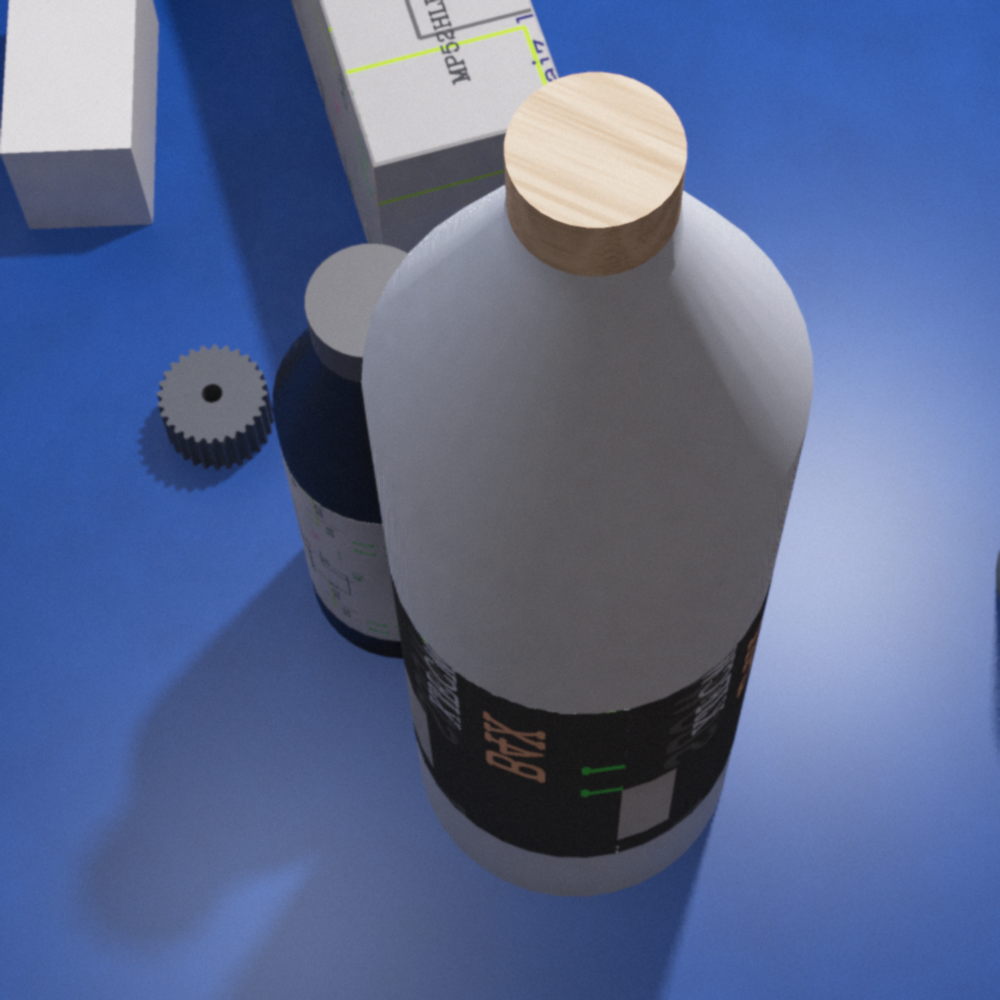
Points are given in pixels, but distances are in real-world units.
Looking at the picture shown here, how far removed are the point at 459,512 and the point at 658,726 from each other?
0.110 m

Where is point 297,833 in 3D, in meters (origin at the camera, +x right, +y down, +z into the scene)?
(-0.057, 0.094, 0.660)

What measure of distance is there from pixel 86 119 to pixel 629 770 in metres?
0.282

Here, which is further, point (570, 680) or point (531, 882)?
point (531, 882)

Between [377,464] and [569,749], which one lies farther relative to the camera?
[569,749]

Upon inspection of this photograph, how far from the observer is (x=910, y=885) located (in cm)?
65.1

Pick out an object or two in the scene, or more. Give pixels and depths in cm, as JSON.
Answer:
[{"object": "bottle", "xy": [583, 490], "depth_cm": 42.7}]

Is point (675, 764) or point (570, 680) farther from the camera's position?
point (675, 764)

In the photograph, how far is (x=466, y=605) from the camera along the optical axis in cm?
47.2

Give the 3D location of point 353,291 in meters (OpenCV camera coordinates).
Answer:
(-0.034, -0.048, 0.544)

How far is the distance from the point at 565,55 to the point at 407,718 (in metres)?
0.232

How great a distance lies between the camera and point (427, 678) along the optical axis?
54.2 cm

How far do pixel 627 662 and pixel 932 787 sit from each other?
0.685ft

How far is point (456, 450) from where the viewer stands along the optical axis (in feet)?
1.419

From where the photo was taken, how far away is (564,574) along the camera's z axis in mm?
439

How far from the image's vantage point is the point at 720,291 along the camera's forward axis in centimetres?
42.0

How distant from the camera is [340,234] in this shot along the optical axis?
0.740m

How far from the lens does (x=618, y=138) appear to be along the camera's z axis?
1.268ft
